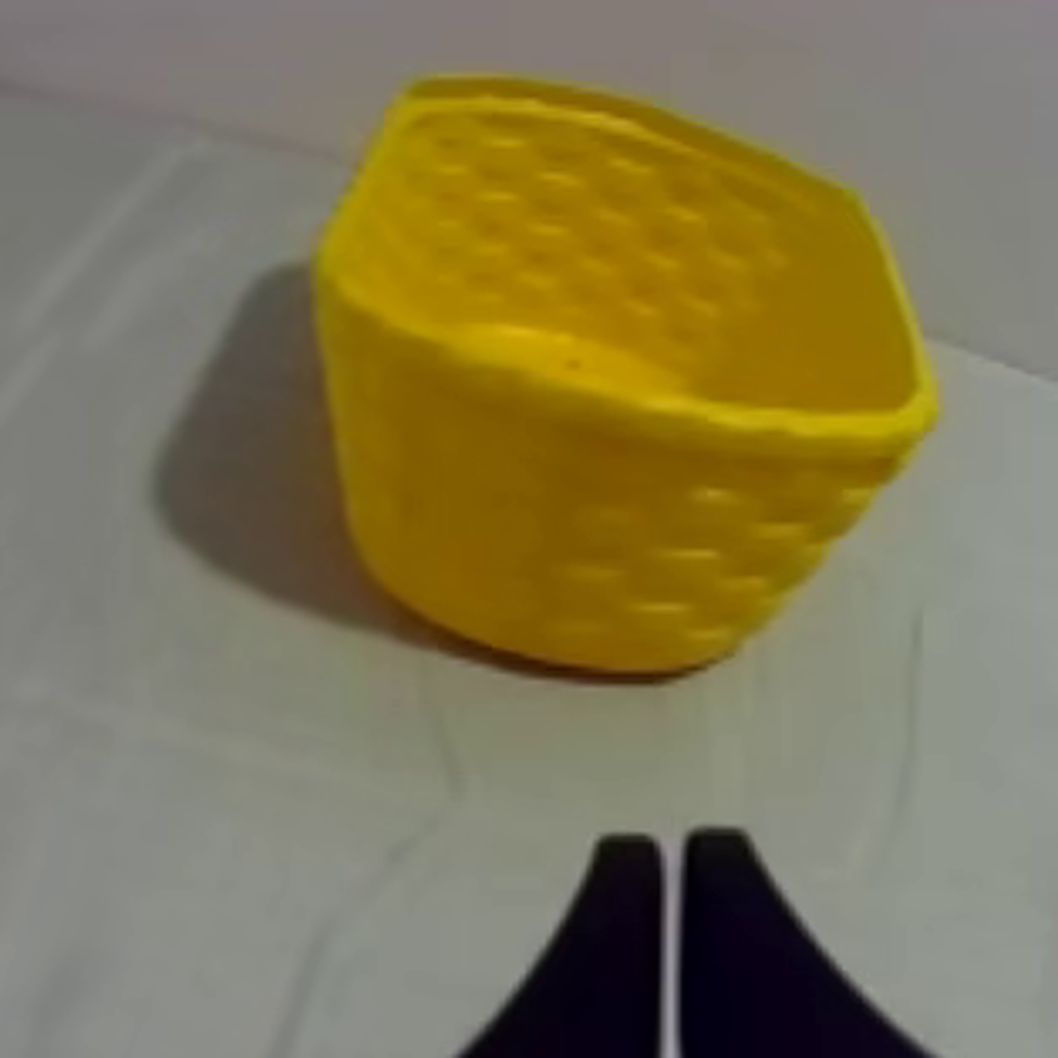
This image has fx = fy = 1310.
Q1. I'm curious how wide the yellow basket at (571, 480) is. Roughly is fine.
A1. 18 cm wide.

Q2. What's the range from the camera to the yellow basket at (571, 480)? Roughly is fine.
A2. Approximately 36 cm.

